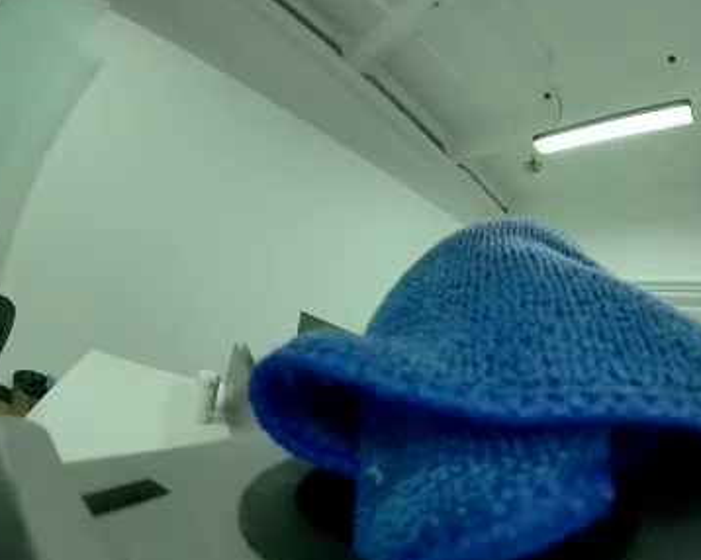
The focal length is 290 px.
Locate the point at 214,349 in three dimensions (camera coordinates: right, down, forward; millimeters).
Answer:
(-857, 428, 1881)

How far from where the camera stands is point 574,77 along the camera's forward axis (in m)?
1.539

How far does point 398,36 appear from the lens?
206.8 centimetres

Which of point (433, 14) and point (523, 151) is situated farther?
point (523, 151)

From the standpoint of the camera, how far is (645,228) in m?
1.864

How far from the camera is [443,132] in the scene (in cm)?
294.4

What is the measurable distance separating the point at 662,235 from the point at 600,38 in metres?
1.898

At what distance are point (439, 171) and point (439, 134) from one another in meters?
0.422

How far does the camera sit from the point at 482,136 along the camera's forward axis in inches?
102.12

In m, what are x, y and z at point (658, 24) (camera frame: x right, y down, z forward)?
(1.782, -1.661, 0.776)

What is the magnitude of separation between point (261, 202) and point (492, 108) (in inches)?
82.37

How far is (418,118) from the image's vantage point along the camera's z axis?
2.808 m

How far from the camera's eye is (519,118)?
217.6cm

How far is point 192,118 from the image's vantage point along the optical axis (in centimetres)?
175.3

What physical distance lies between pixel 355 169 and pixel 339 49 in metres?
1.227

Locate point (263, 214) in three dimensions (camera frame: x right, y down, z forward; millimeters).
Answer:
(-589, -424, 2008)

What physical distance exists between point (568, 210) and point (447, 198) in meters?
1.447

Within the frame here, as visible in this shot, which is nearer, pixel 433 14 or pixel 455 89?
pixel 433 14

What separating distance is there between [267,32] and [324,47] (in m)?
0.510

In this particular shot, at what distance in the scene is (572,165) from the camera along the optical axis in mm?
2328

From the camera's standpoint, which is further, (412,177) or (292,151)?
(412,177)
